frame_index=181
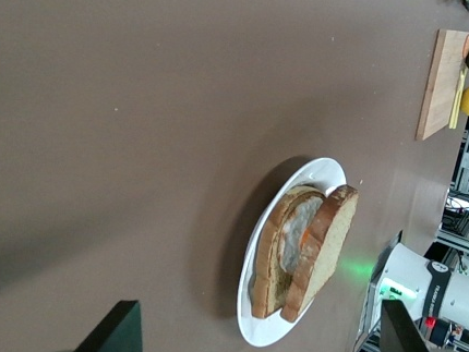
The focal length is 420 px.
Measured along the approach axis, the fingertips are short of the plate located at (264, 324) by 29 cm.
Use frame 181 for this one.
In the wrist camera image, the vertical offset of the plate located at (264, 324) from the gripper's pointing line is 16 cm down.
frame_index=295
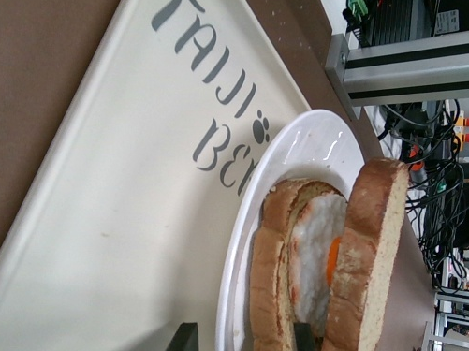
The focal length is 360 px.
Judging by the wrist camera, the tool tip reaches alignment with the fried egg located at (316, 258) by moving up.
